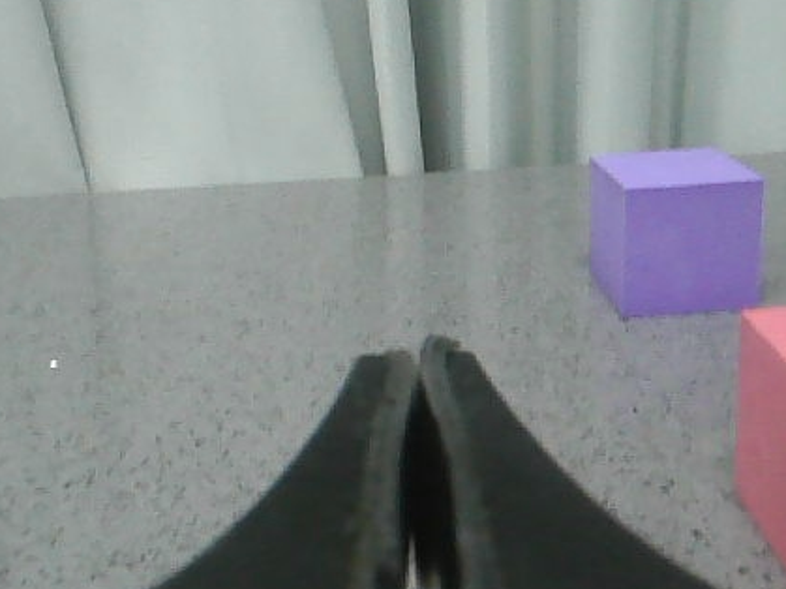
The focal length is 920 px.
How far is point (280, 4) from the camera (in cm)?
63.2
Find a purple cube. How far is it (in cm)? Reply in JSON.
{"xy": [676, 214], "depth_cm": 39.7}
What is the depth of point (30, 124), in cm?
64.6
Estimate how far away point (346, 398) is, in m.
0.10
